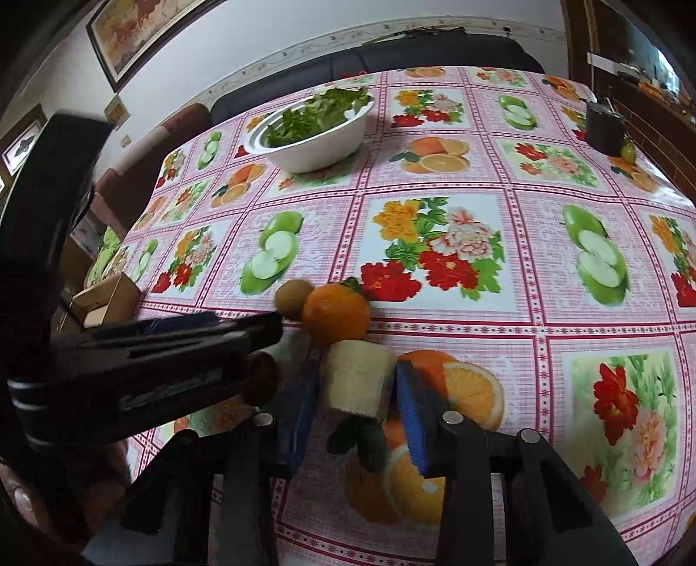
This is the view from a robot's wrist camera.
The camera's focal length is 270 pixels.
From where this photo was taken, how far away is pixel [383, 369], in centimeters? Tell me briefly.
Measured from the camera, pixel [383, 369] is 11.1 centimeters away.
Say how far pixel [164, 206] is from pixel [383, 369]. Report lengths in centimeters. Tell me briefly.
The vector from pixel [164, 206] to pixel [383, 369] has a length of 47.9 centimeters.
pixel [289, 207] vs pixel [164, 206], which is further away
Tell me briefly.
Measured from the camera, the farther of pixel [289, 207] and pixel [164, 206] is pixel [164, 206].
Given pixel [228, 359] and pixel [176, 234], return the one farther from the camera. Tell me briefly.
Of pixel [228, 359] and pixel [176, 234], the more remote from the camera is pixel [176, 234].
How far are pixel [321, 262] and pixel [176, 234] from each other, in centimeters? Tell me briefly.
The distance of pixel [321, 262] from pixel [176, 234] is about 24.4 centimeters.
